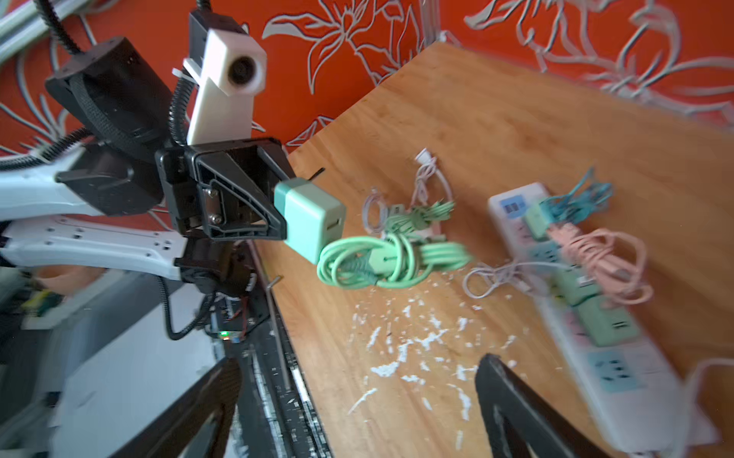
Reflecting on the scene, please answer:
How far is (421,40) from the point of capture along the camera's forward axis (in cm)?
79.1

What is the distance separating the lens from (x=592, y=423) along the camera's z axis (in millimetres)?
277

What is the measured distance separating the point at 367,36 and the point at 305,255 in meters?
0.726

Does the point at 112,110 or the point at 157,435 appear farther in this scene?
the point at 112,110

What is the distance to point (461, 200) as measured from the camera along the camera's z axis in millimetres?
466

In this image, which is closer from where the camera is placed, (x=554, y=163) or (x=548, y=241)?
(x=548, y=241)

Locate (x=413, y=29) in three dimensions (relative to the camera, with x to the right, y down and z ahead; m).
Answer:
(0.164, -0.529, 0.757)

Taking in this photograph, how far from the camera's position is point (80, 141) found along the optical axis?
26.8 centimetres

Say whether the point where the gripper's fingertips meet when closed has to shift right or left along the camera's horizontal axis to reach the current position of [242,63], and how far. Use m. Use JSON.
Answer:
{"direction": "left", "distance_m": 0.078}

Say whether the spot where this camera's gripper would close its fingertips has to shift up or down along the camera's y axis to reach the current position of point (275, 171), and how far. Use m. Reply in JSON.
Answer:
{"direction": "up", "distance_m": 0.088}

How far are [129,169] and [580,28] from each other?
2.413ft

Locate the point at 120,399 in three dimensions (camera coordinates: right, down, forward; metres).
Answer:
(-0.461, 0.324, 0.498)

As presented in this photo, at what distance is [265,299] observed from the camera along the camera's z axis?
49.9 centimetres

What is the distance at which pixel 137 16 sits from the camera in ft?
1.531

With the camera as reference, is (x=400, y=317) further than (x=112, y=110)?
Yes

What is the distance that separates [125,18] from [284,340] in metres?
0.609

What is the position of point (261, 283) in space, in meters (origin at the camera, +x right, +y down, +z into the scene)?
(-0.197, 0.118, 0.526)

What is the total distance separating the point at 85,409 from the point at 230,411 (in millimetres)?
721

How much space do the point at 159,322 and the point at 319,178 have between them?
1.518 feet

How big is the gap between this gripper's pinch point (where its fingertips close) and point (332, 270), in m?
0.069

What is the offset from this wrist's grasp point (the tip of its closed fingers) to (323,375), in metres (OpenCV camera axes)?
(-0.052, 0.171, 0.300)

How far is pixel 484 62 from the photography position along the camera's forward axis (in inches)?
25.09

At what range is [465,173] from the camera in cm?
49.1

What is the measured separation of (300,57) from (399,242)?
0.653 metres

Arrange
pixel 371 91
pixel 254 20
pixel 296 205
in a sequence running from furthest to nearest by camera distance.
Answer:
pixel 371 91
pixel 254 20
pixel 296 205

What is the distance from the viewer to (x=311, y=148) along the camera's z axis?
0.701m

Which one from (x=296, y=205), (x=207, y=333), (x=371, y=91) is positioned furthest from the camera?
(x=371, y=91)
